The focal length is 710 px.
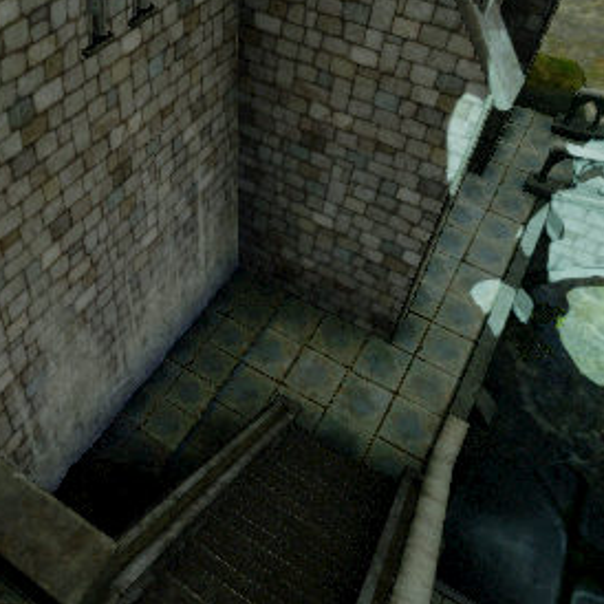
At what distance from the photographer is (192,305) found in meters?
14.5

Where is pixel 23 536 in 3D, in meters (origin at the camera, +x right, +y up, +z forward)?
(-2.74, -2.27, 6.88)

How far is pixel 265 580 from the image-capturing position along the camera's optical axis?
30.1 ft

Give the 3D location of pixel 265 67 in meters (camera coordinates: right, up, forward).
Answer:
(-0.65, 4.19, 12.21)

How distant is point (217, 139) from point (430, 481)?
6.61 m

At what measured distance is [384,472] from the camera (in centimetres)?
1364

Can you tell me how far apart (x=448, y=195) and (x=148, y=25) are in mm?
5836

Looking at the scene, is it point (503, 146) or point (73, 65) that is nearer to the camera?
point (73, 65)

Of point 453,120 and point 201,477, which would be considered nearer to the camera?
point 201,477

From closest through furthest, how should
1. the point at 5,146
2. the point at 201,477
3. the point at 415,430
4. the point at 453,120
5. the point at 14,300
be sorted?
1. the point at 5,146
2. the point at 14,300
3. the point at 201,477
4. the point at 453,120
5. the point at 415,430

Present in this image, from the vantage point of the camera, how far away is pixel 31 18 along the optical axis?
23.4ft

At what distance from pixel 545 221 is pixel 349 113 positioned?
8640 mm

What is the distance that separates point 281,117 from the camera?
1283 centimetres

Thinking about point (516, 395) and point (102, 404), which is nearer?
point (102, 404)

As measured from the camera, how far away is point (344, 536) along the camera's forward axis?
432 inches

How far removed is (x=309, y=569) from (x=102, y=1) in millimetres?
7767

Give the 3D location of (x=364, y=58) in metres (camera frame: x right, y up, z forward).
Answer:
(0.98, 3.96, 11.34)

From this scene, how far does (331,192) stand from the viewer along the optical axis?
13.5 meters

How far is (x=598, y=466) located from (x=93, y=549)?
60.8ft

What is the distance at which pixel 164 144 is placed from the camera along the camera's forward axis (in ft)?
36.3

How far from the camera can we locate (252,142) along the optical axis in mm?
13513

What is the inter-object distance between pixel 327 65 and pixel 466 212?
26.3ft

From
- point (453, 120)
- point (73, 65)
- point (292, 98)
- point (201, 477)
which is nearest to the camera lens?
point (73, 65)
